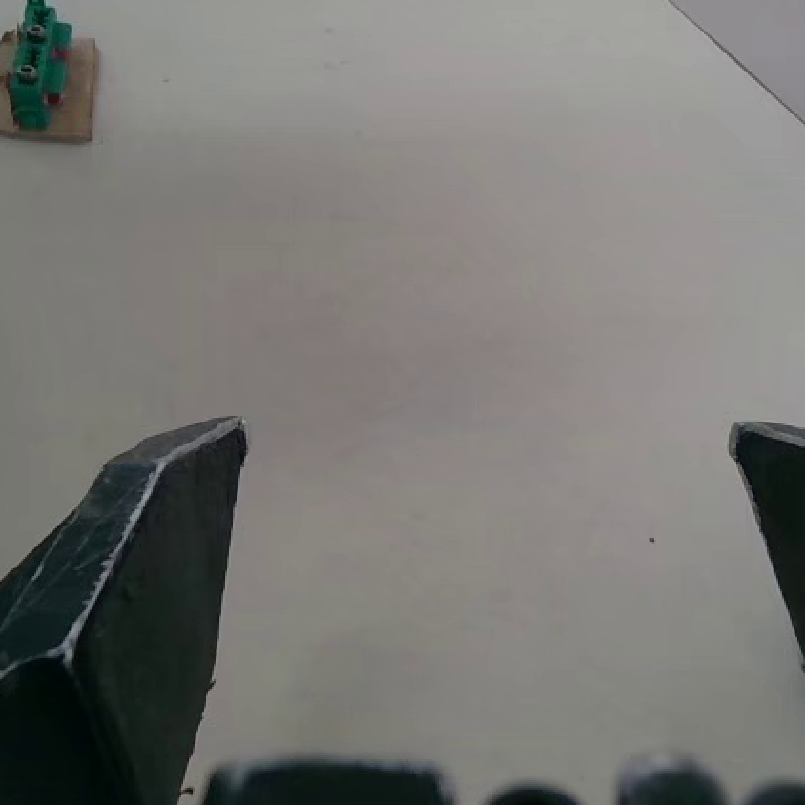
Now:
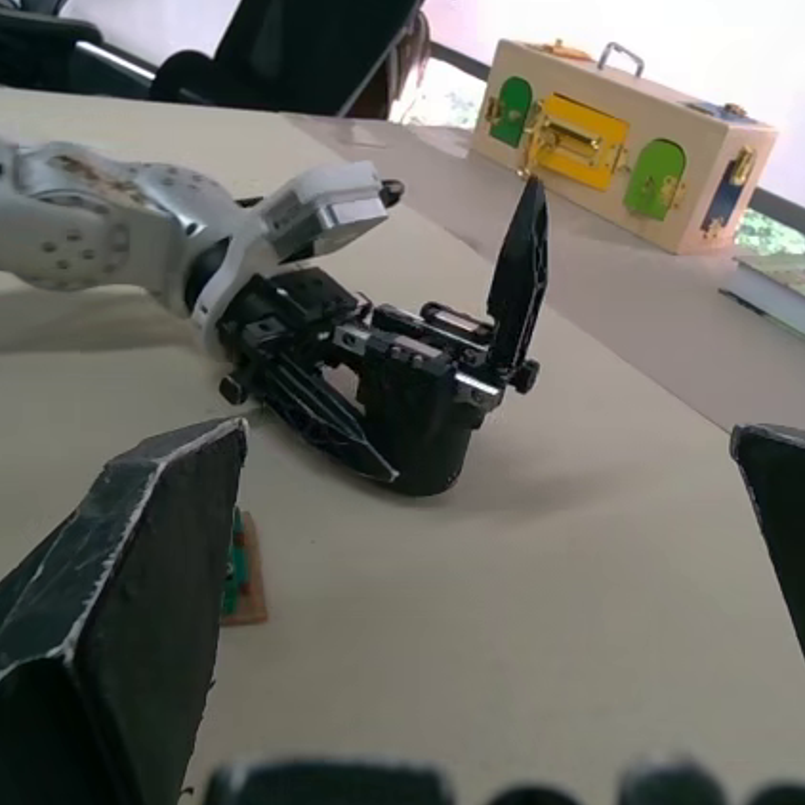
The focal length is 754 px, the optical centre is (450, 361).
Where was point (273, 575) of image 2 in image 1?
[106, 101]
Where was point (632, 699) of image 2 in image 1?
[486, 260]
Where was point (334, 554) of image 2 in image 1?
[185, 91]
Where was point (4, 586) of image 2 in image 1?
on the gripper
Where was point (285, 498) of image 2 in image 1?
[142, 34]
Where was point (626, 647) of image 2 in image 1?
[500, 216]
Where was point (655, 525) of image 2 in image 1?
[583, 114]
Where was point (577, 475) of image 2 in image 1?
[507, 56]
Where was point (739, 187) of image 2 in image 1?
out of view
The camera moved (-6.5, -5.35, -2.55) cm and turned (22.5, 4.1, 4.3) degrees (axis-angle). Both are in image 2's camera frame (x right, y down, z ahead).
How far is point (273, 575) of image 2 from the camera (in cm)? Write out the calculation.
Same point in image 1: (106, 101)
Lens distortion: small
With the camera's turn undone = (106, 101) rotated by (-22.5, -4.1, -4.3) degrees = (49, 431)
Parallax in x = 49 - 273 = -224 px
Pixels from centre = 49 - 450 = -401 px
Depth = (focal length * move right - pixels from centre * move ahead) / parallax = (754 * (-6.5) - (-401) * (-2.55)) / (-224) = (-4901 - 1022.55) / (-224) = -5923.55 / (-224) = 26.4 cm
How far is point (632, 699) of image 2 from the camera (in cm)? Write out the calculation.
Same point in image 1: (486, 260)
Lens distortion: small
With the camera's turn undone = (486, 260) rotated by (-22.5, -4.1, -4.3) degrees = (435, 561)
Parallax in x = 435 - 632 = -197 px
Pixels from centre = 435 - 450 = -15 px
Depth = (focal length * move right - pixels from centre * move ahead) / parallax = (754 * (-6.5) - (-15) * (-2.55)) / (-197) = (-4901 - 38.25) / (-197) = -4939.25 / (-197) = 25.1 cm
